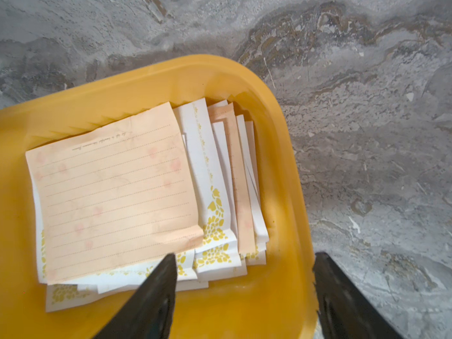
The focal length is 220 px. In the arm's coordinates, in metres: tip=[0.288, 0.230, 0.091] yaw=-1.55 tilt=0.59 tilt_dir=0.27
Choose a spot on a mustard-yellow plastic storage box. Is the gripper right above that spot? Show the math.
Mustard-yellow plastic storage box: at (8, 302)
Where the gripper would land: (264, 225)
Gap right in the picture ≈ -0.183 m
Gap up in the picture ≈ -0.051 m
Picture right, in the arm's axes = (cos(yaw), sin(yaw)) = (cos(-1.55), sin(-1.55)) = (0.021, -1.000)
Picture up, in the arm's axes = (-sin(yaw), cos(yaw)) = (1.000, 0.021)
Move = gap right × picture right + gap up × picture up = -0.183 × (0.021, -1.000) + (-0.051) × (1.000, 0.021) = (-0.055, 0.182) m
Goal = tip + move = (0.288, 0.230) + (-0.055, 0.182) = (0.233, 0.412) m
Distance to move = √((-0.055)² + 0.182²) = 0.190 m
Lined up (within 0.02 m)? 0.190 ≥ 0.02, so no
